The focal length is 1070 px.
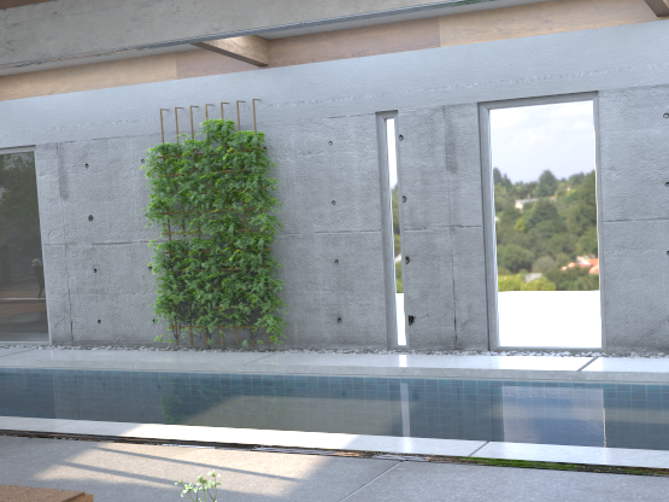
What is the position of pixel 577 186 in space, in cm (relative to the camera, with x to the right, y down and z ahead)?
(233, -62, 1032)

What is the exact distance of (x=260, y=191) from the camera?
1153 cm

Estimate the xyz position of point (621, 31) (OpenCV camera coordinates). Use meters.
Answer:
(2.64, -2.01, 9.98)

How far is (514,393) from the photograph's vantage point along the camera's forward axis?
8.86 metres

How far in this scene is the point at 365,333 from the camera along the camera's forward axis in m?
11.3

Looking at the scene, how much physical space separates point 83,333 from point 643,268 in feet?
21.9

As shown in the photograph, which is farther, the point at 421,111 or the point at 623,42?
the point at 421,111

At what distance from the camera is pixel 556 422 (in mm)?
7691

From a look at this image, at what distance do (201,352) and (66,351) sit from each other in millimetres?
1855

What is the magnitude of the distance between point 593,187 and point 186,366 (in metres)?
4.50

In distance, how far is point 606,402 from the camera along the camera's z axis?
8.31 metres

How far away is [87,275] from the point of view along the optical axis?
12858 mm

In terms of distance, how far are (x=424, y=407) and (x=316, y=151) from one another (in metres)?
3.81

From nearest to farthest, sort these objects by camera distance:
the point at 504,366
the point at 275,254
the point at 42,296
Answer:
the point at 504,366
the point at 275,254
the point at 42,296

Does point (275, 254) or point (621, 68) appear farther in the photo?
point (275, 254)

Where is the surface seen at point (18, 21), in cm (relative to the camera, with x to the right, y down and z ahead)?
(-223, -162, 758)

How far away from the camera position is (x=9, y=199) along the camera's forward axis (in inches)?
528

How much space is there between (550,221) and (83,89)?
5843mm

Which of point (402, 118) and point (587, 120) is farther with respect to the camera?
point (402, 118)

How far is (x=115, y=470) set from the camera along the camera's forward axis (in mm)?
6752

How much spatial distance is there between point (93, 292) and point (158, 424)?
4746 mm

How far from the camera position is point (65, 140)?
42.2ft

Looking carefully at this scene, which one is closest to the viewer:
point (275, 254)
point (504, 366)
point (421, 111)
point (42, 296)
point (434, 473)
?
point (434, 473)
